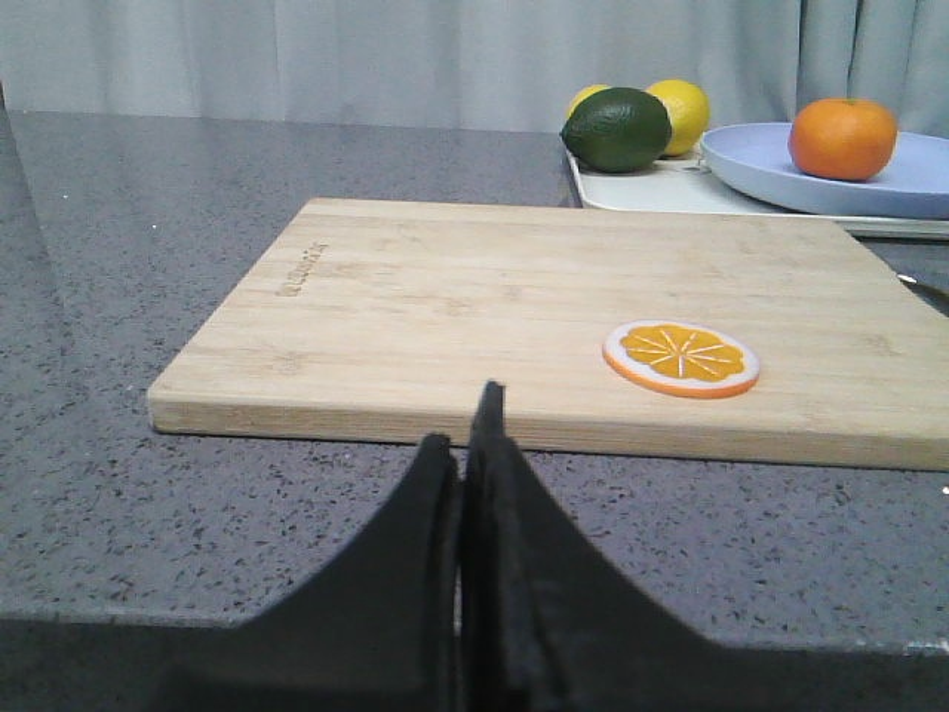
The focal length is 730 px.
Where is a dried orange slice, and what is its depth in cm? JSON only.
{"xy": [670, 356], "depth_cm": 28.0}
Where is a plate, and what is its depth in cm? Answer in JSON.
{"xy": [878, 196], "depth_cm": 46.1}
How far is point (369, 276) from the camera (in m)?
0.353
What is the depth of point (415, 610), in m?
0.069
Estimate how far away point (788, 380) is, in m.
0.276
